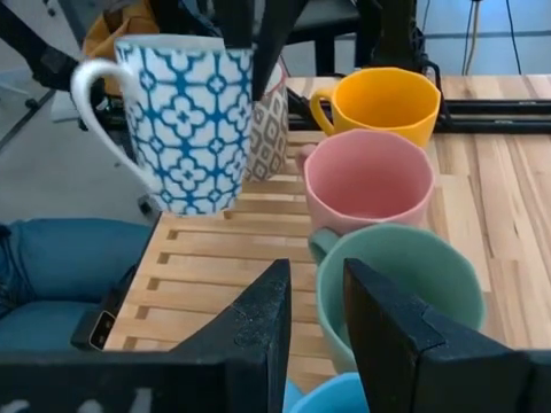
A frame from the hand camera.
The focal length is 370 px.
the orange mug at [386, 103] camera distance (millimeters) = 340
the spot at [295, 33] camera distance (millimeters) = 861
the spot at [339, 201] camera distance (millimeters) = 308
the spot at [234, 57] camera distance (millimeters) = 200
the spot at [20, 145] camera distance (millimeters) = 2147
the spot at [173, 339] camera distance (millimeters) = 298
